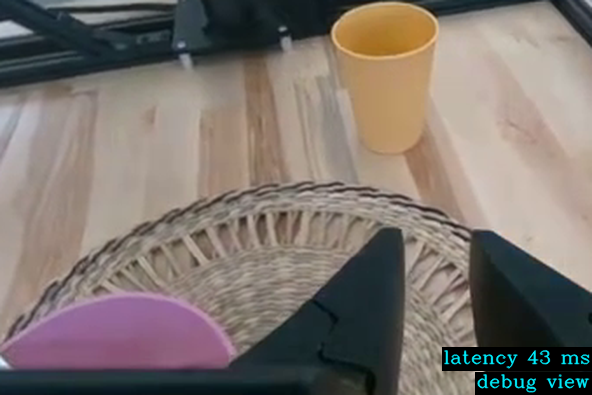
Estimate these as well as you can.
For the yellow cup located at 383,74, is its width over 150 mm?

no

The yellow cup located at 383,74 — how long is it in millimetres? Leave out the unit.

122

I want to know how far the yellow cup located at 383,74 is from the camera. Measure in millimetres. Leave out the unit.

418

